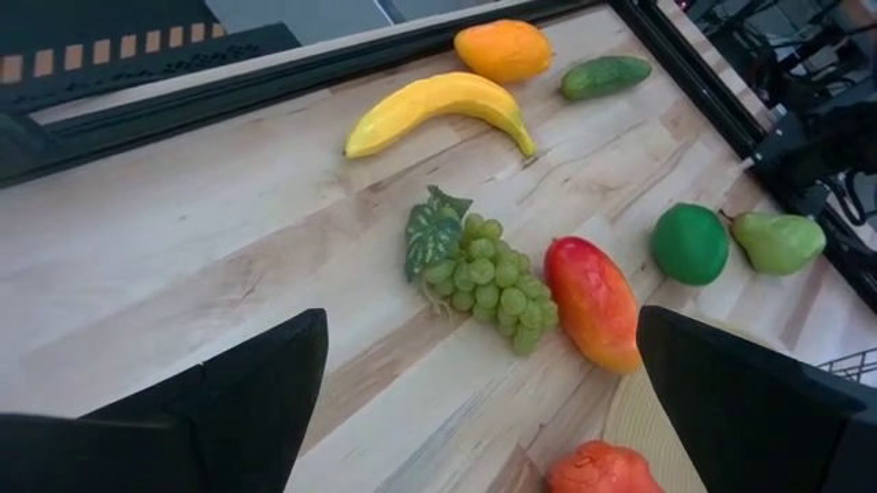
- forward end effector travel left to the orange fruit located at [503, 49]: 38 cm
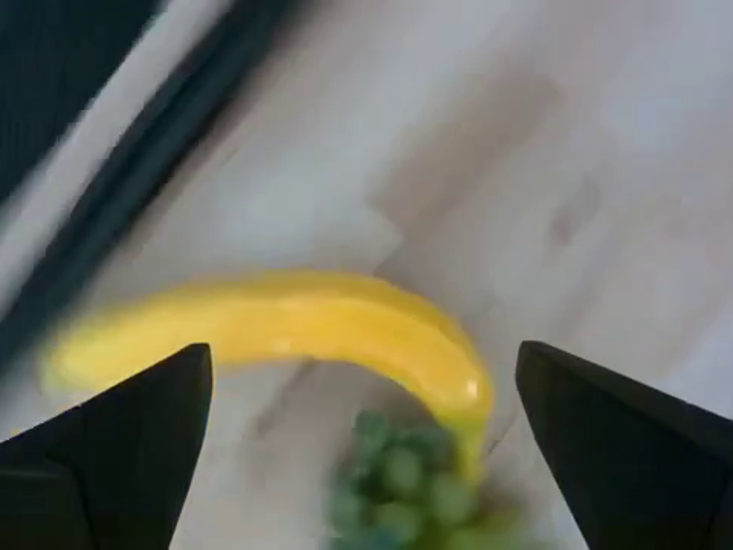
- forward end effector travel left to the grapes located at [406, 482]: 6 cm
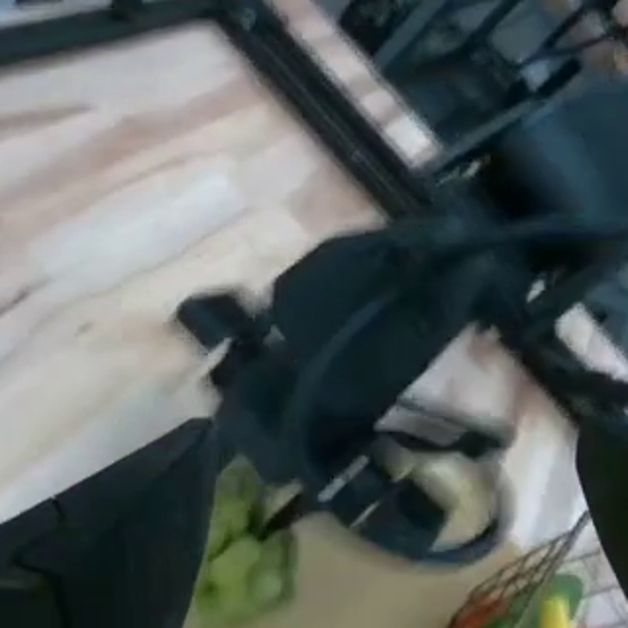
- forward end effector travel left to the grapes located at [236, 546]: 19 cm
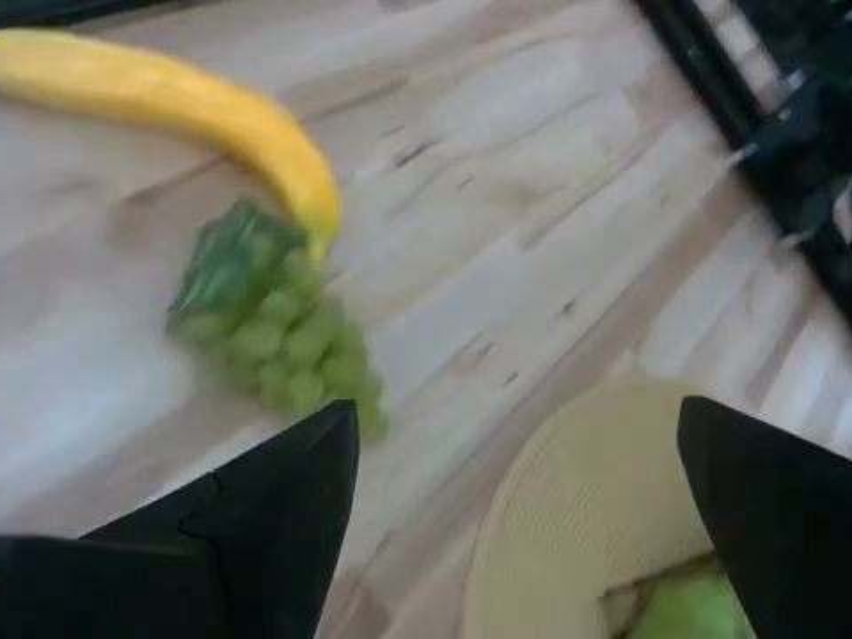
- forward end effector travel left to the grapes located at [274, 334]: 16 cm
